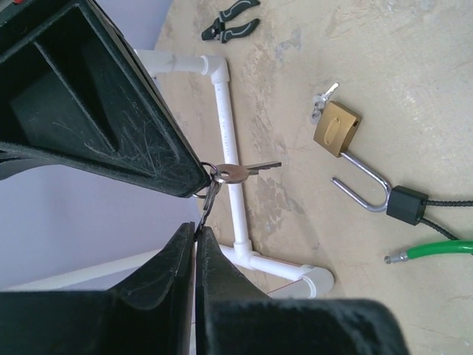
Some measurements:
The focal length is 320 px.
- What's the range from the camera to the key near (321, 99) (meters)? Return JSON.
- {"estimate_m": 0.418}
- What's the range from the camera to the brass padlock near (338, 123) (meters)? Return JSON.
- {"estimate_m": 0.384}
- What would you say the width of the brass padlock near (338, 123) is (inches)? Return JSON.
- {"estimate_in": 1.8}
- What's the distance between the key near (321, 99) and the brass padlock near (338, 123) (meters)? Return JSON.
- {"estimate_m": 0.052}
